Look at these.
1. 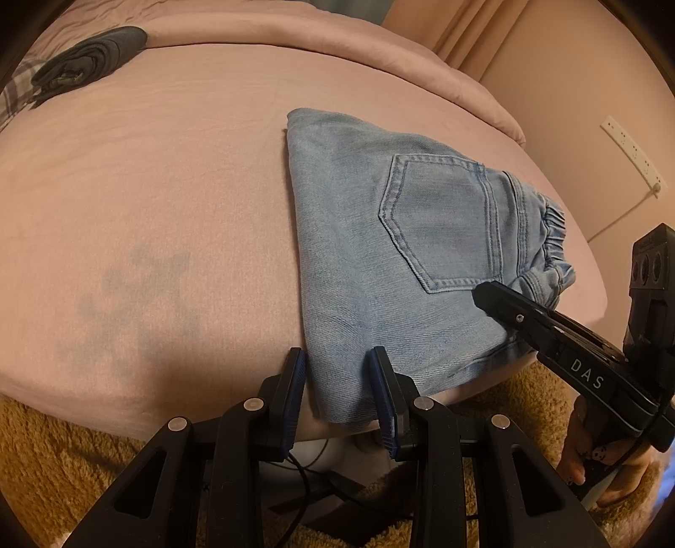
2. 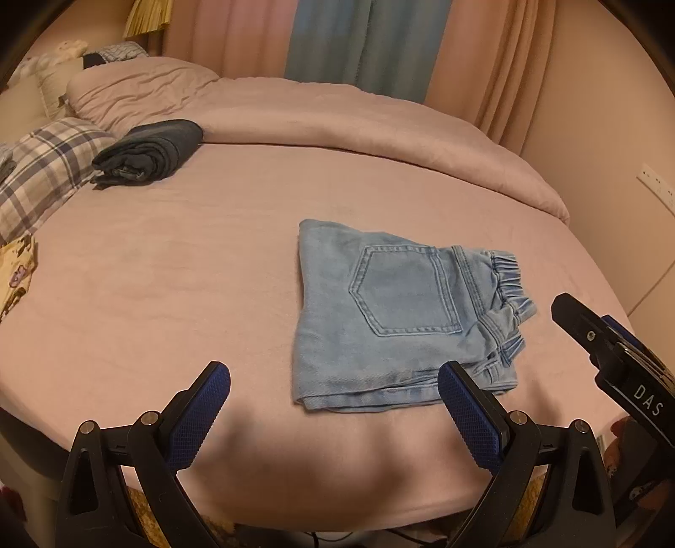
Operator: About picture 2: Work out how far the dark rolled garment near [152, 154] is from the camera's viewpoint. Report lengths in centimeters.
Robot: 35.2
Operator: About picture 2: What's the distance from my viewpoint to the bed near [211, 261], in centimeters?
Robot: 27.0
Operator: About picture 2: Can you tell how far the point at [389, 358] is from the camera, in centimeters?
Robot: 19.4
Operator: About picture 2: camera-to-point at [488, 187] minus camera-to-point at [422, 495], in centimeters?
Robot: 47.7
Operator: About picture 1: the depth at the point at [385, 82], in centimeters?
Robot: 41.8
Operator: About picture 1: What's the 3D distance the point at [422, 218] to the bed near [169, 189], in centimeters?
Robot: 16.0
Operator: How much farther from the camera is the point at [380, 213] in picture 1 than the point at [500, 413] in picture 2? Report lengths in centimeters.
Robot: 7.8
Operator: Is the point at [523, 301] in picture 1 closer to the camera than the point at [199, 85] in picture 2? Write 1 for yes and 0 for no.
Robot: 1
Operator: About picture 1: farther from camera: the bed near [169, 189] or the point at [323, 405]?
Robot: bed near [169, 189]
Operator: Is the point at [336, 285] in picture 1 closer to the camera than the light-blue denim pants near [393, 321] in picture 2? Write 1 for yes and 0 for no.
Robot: 1
